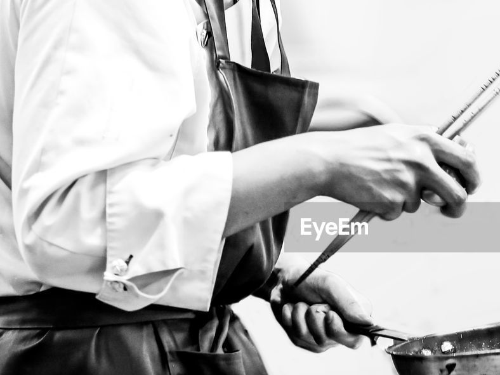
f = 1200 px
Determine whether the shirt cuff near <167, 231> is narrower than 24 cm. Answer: Yes.
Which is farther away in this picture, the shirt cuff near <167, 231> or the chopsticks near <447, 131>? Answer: The chopsticks.
